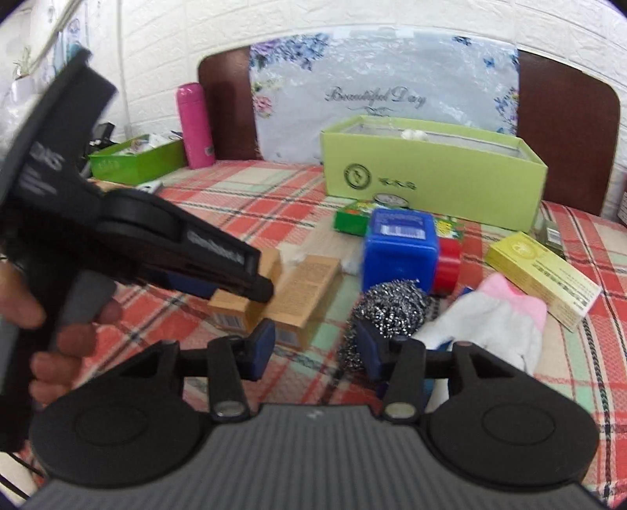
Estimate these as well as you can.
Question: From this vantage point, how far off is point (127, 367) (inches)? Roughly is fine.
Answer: 3 in

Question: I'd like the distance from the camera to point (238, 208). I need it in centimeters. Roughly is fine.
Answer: 38 cm

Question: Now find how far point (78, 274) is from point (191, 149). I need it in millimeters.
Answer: 554 mm

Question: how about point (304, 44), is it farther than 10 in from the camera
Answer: Yep

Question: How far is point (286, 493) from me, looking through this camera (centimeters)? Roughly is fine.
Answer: 3 cm

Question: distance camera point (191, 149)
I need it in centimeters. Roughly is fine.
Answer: 57 cm

